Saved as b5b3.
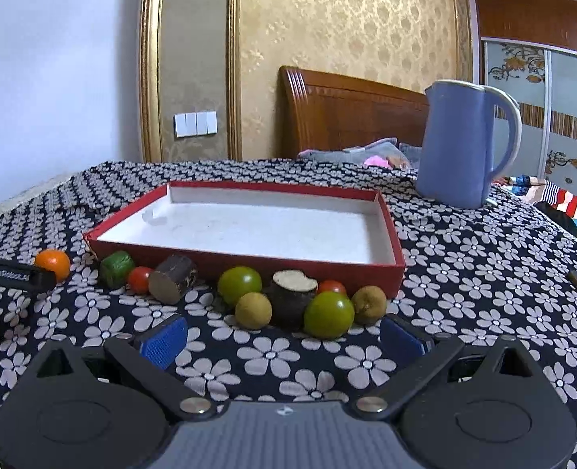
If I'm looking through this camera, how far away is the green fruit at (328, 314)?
Approximately 194 mm.
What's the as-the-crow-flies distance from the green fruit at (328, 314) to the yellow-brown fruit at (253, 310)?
Approximately 52 mm.
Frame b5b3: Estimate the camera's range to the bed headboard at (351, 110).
Approximately 1471 mm.
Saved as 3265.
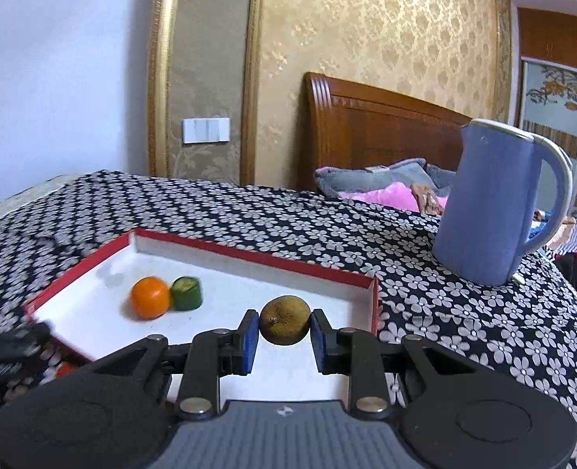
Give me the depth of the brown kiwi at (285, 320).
Approximately 132 mm.
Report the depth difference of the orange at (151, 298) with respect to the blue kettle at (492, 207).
Approximately -88 mm.
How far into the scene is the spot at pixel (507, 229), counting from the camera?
Approximately 346 mm.
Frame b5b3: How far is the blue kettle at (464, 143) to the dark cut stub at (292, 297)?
Approximately 446 mm.
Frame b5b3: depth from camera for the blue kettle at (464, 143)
Approximately 453 mm.
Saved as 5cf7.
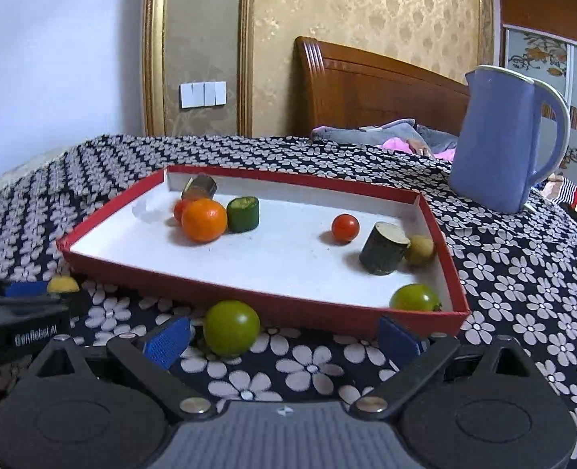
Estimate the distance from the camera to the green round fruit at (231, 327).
Approximately 159 mm.
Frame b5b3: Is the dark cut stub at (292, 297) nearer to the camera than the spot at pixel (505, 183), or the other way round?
The dark cut stub at (292, 297).
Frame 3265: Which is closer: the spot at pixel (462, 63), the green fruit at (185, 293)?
The green fruit at (185, 293).
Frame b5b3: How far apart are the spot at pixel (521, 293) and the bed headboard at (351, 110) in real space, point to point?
Approximately 1426 mm.
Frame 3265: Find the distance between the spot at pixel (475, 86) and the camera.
Approximately 1787 mm.
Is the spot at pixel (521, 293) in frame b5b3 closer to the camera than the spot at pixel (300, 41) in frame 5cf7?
Yes.
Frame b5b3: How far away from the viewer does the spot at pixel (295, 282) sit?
Approximately 220 mm.
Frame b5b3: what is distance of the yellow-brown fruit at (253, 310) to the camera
Approximately 203 mm.
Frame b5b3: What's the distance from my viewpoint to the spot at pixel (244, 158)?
Approximately 1307 mm.
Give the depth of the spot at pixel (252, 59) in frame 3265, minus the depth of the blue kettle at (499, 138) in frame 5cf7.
618 mm.
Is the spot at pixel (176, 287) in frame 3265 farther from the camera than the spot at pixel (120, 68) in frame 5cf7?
No.
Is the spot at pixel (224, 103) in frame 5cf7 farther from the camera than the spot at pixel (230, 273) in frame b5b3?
Yes.
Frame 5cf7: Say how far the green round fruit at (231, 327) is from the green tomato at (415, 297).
Approximately 117 mm.
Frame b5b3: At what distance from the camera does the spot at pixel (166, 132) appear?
Approximately 1035 mm.
